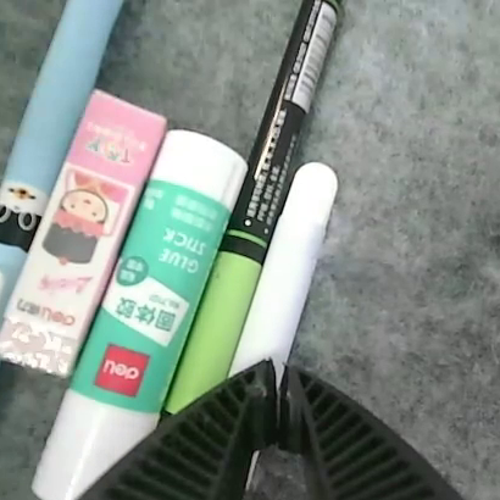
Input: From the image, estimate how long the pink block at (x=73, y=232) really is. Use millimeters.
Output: roughly 60 mm
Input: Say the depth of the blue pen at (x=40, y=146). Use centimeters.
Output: roughly 12.2 cm
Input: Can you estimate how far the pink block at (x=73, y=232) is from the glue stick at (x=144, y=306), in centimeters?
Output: roughly 2.2 cm
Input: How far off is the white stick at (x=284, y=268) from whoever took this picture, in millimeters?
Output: roughly 134 mm
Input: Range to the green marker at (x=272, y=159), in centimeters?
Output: roughly 13.5 cm
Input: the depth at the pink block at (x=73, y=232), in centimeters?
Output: roughly 11.7 cm
